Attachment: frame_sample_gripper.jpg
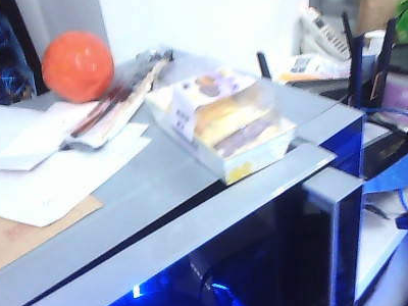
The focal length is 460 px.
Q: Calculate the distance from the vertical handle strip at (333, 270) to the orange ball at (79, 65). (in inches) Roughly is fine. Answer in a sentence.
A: A string stretched from the vertical handle strip at (333, 270) to the orange ball at (79, 65) would measure 13 in.
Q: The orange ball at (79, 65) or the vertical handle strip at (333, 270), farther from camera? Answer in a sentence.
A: Depth comparison of the orange ball at (79, 65) and the vertical handle strip at (333, 270): the farther is the orange ball.
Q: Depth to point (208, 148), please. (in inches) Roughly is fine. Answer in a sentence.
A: Relative to the camera, point (208, 148) sits at a depth of 14 in.
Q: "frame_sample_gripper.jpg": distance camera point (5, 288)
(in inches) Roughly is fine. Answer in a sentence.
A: The range from the camera to point (5, 288) is 12 in.
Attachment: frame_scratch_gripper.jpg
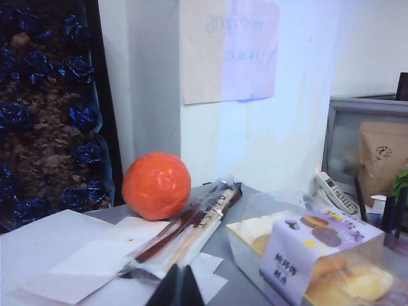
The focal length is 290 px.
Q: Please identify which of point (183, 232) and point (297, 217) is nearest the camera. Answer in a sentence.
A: Comparing point (183, 232) with point (297, 217), the nearer to the camera is point (297, 217).
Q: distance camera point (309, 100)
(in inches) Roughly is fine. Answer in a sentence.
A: In this image, the depth of point (309, 100) is roughly 34 in.
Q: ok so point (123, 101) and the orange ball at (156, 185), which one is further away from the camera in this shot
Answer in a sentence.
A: Of point (123, 101) and the orange ball at (156, 185), the more distant from the viewpoint is point (123, 101).
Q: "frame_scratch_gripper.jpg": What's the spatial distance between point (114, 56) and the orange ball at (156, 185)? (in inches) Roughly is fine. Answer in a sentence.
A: Point (114, 56) and the orange ball at (156, 185) sit about 18 in from each other.
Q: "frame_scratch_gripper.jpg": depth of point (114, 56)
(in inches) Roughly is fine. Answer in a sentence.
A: From where the picture was taken, point (114, 56) is about 25 in away.
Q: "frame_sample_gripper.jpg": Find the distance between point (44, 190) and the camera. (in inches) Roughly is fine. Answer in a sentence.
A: Relative to the camera, point (44, 190) sits at a depth of 15 in.
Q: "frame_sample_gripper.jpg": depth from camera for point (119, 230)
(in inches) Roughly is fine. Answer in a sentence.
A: From the lens, point (119, 230) is about 13 in away.
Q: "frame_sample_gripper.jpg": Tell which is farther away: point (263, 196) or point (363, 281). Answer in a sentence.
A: Out of point (263, 196) and point (363, 281), the one further from the camera is point (363, 281).
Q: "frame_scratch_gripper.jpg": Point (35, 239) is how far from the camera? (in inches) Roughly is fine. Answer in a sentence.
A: Judging by eye, point (35, 239) is 11 in from the camera.
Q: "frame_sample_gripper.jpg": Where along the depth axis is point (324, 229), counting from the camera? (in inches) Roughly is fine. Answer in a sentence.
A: The distance from the camera to point (324, 229) is 15 in.
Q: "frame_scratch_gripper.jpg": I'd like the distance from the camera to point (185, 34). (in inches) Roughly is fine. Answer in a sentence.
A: Relative to the camera, point (185, 34) sits at a depth of 21 in.
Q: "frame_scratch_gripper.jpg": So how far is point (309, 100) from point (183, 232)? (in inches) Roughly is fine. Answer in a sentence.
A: Going straight from point (309, 100) to point (183, 232) covers 27 in.
